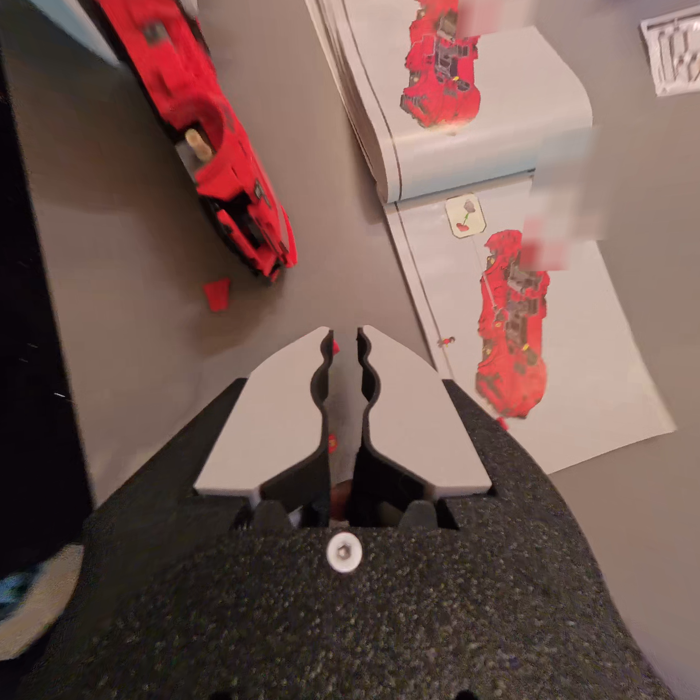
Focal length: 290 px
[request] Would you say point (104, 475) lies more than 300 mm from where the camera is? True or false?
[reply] False
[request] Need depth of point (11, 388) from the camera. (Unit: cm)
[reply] Approximately 17.5 cm
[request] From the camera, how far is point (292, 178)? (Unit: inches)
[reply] Approximately 6.9 in
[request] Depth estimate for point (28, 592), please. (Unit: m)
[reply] Approximately 0.359 m
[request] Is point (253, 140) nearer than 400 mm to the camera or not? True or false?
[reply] True
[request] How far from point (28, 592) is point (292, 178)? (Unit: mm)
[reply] Approximately 567 mm
